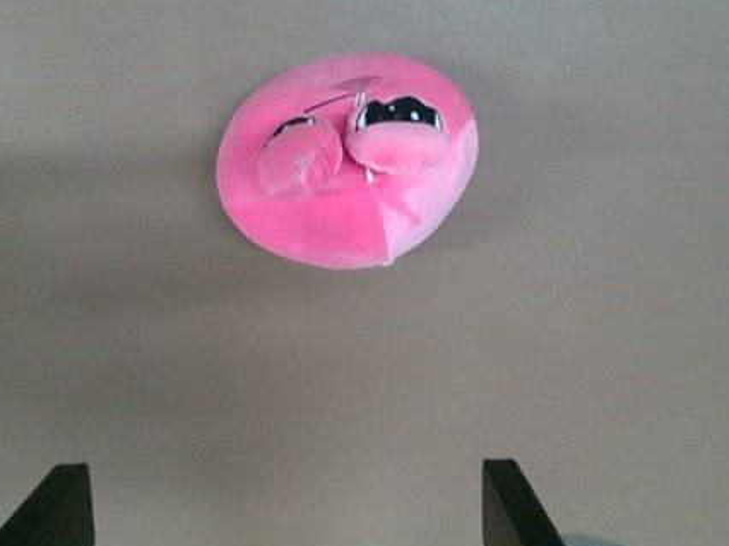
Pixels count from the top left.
How far into the scene is the surface at (562, 466), counting from the camera in cm? Return JSON.
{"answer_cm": 63.7}
From the camera, how far is the surface at (481, 286) in cm? Return JSON.
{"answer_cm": 58.0}
In this image, is the surface at (59, 112) over 100 cm away from the camera? Return JSON.
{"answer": false}
For this image, determine the depth of the surface at (421, 481). Measure in cm. Return JSON.
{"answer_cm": 64.0}
